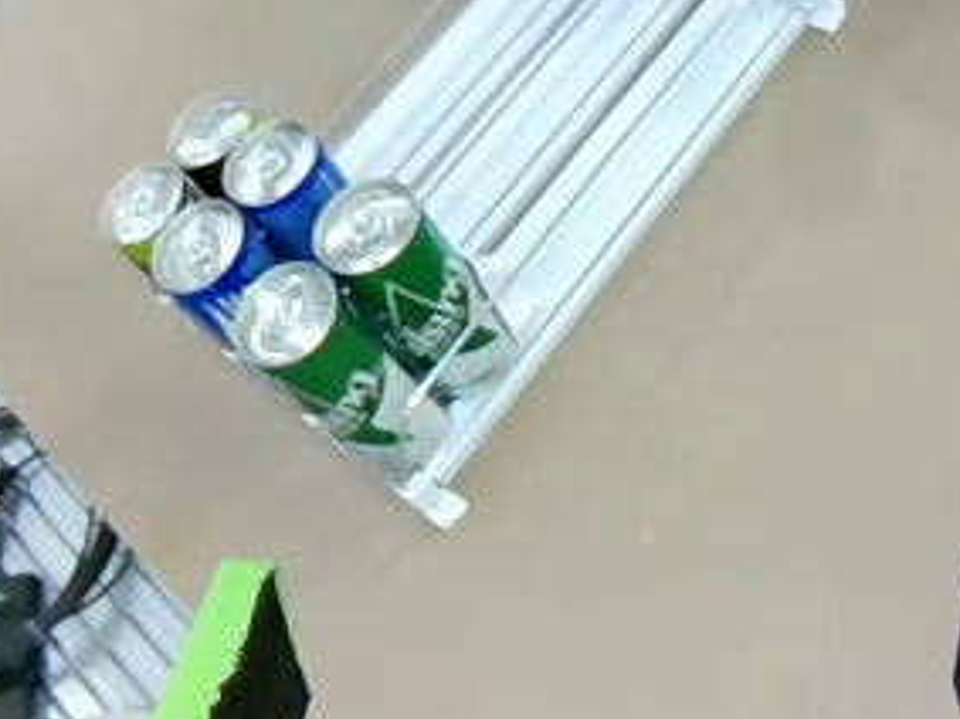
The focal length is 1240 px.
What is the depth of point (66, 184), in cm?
83.6
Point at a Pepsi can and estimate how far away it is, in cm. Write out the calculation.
Pixel: (283, 178)
Endpoints: (253, 219), (325, 153)
Apparent size = √((325 − 253)² + (219 − 153)²) = 98 px
Actual size ≈ 4.8 cm
Depth = focal length × actual size / apparent size = 1240 × 4.8 / 98 = 60.7 cm
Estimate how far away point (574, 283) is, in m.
0.663
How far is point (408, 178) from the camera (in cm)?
74.0
